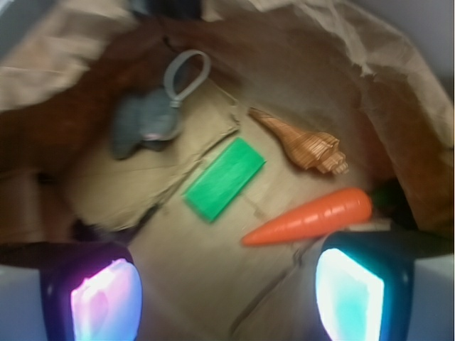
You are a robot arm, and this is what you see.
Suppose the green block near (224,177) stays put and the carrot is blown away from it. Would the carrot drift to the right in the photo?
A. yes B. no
A
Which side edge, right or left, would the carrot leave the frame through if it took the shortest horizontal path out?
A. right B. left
A
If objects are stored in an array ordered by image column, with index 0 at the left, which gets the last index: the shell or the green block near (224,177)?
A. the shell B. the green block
A
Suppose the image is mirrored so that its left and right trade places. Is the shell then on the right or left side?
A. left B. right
A
